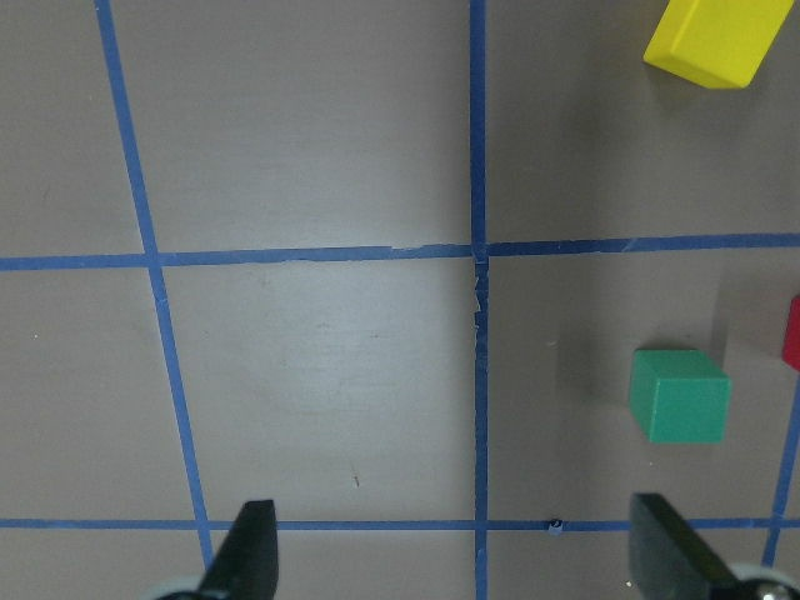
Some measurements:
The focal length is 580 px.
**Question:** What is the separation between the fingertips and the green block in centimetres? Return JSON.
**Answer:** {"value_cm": 28.3}

